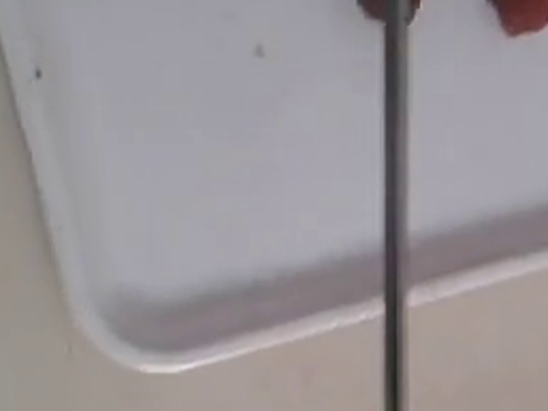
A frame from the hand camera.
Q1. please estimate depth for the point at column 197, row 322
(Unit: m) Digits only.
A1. 0.337

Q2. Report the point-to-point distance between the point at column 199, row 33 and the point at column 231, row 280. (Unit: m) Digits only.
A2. 0.079

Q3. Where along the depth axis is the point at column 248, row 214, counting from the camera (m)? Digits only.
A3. 0.341

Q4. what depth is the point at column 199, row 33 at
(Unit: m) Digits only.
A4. 0.336

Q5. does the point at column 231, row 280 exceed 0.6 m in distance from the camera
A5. No.

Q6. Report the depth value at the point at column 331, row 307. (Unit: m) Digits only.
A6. 0.344

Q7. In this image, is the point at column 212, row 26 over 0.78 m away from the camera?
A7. No.

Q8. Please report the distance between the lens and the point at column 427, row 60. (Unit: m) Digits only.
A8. 0.353

